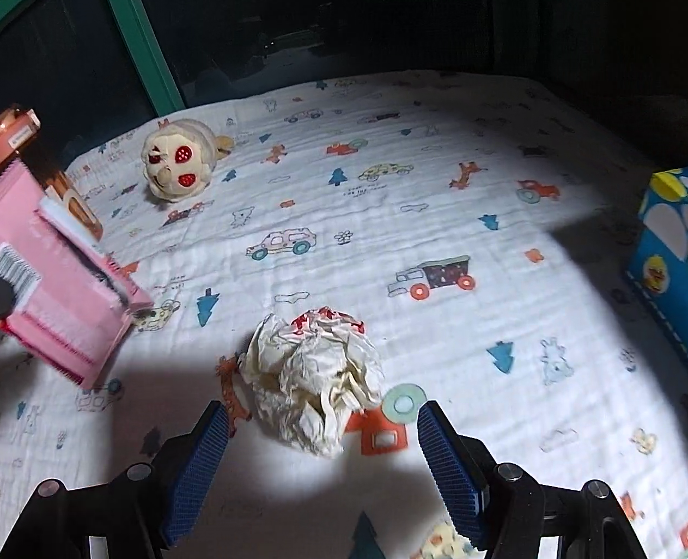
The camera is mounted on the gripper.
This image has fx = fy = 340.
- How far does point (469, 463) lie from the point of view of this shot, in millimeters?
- Point (469, 463) sits about 76 millimeters away.
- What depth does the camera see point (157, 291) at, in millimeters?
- It's 236 millimeters away.
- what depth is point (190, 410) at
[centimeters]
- Around 16.3 centimeters.
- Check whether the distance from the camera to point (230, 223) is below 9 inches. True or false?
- False
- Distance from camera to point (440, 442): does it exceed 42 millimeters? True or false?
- True
